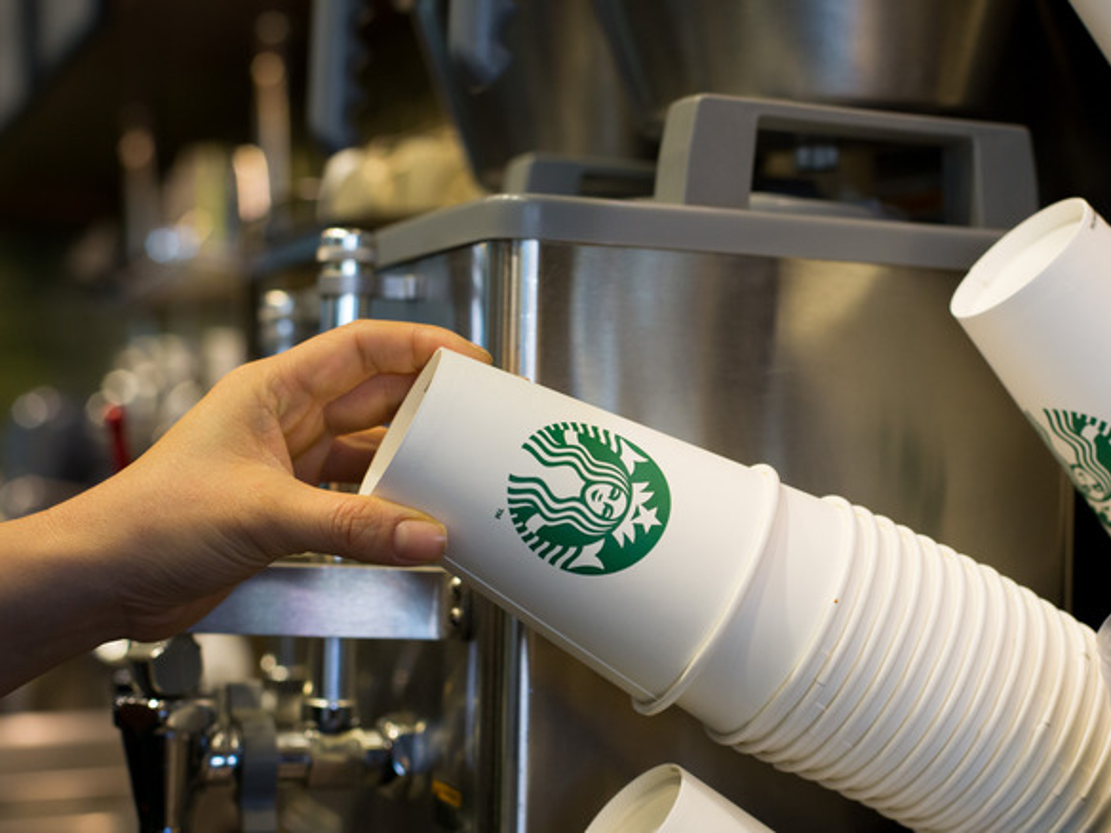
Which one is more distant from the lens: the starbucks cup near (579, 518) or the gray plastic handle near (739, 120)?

the gray plastic handle

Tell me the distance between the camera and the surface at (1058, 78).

46.3 inches

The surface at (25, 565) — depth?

34.5 inches

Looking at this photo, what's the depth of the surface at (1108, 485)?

34.7 inches

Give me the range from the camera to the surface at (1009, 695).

33.4 inches

